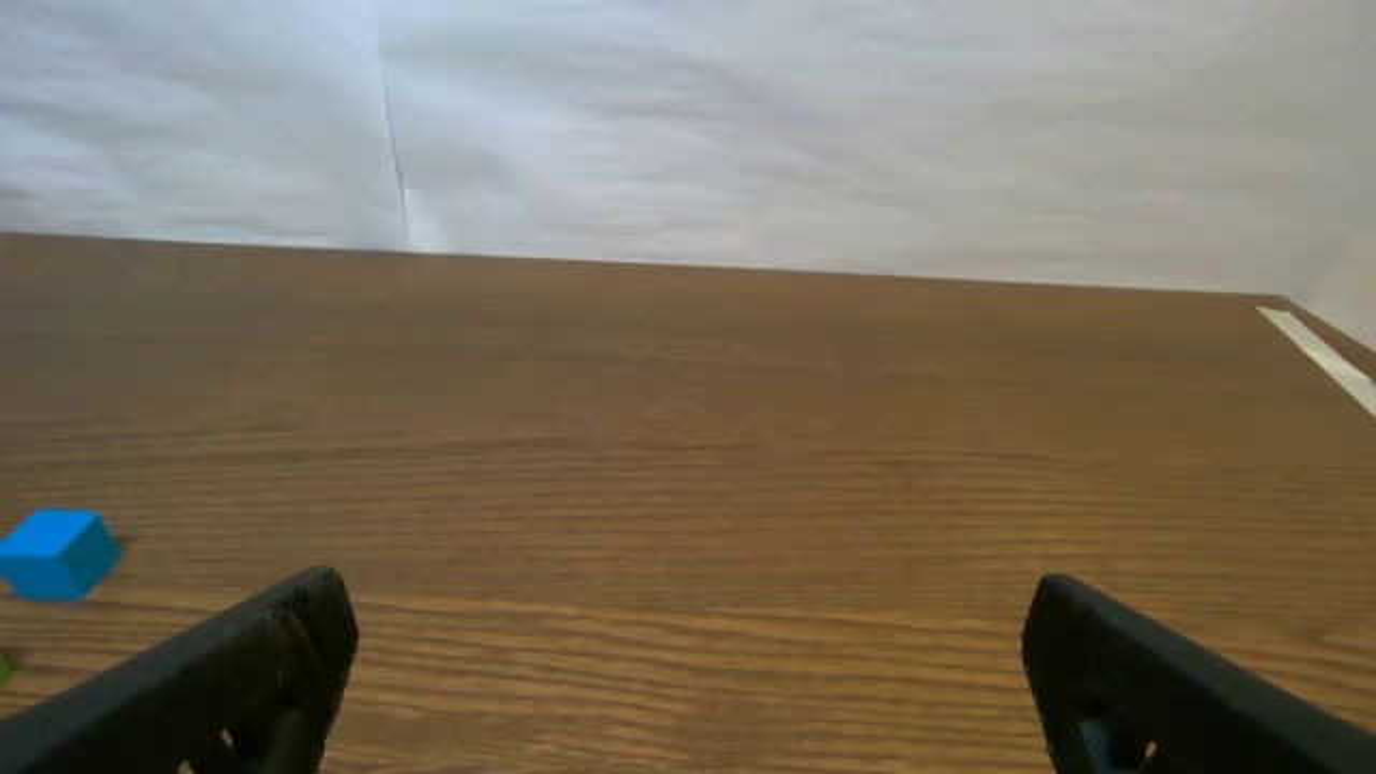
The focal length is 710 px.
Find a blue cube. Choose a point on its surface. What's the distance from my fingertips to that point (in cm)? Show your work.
Where the fingertips would meet: at (686, 610), depth ~ 9.9 cm
Blue cube: at (54, 551), depth ~ 28.9 cm
Forward = object depth - fingertip depth = 28.9 - 9.9 = 19.0 cm
Right of the fingertips ~ -26.1 cm
Down from the fingertips ~ 3.4 cm
Total distance = sqrt(forward**2 + right**2 + down**2) = sqrt(19.0**2 + (-26.1)**2 + 3.4**2) = 32.5 cm
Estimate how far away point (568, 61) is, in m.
0.548
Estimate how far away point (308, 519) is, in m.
0.350
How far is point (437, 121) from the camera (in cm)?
57.3
